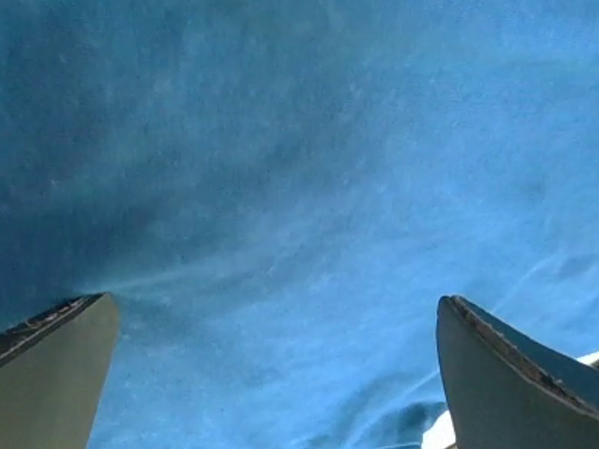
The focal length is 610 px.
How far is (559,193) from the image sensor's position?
23.4 cm

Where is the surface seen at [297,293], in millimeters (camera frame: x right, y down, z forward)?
(-1, 21, 188)

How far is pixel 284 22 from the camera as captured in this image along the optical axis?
126 mm

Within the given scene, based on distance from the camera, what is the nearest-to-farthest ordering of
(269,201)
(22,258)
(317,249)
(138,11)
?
(138,11) → (22,258) → (269,201) → (317,249)

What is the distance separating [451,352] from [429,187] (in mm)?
68

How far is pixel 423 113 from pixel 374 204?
30mm

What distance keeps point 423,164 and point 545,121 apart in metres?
0.052

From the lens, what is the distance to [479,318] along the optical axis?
0.400 feet

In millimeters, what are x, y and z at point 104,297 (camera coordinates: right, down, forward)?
(-47, 17, 144)

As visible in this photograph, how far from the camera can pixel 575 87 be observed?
198mm

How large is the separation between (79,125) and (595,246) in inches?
10.09

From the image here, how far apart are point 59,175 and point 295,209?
0.064 metres

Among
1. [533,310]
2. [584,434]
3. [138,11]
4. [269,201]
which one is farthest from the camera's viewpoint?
[533,310]

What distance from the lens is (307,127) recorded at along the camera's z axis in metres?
0.148

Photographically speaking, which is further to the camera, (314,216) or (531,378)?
(314,216)

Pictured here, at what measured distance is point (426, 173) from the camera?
0.184m

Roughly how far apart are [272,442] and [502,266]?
0.387 ft

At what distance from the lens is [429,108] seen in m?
0.167

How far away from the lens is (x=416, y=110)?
0.165 metres

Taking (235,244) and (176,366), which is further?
(176,366)

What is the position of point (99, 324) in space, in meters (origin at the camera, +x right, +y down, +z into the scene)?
(-0.047, 0.023, 0.140)

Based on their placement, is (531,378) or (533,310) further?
(533,310)

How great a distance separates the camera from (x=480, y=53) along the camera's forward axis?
161mm
